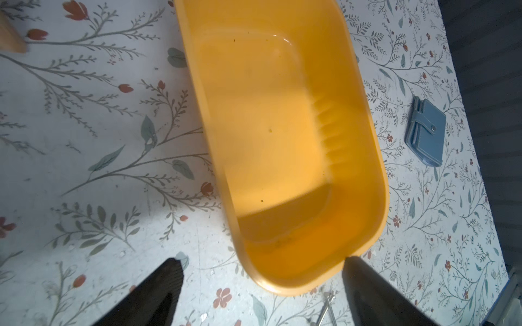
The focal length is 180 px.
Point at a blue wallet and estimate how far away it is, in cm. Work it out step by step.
Location: (426, 127)
Opposite edges: (422, 161), (428, 100)
Size in pixels = √((428 - 422)² + (161 - 100)²) = 61 px
Physical size ≈ 11.0 cm
Depth = focal length · physical size / size in pixels = 180 · 11.0 / 61 = 32.5 cm
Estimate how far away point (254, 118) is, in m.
0.199
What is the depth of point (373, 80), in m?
0.306
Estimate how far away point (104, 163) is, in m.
0.141
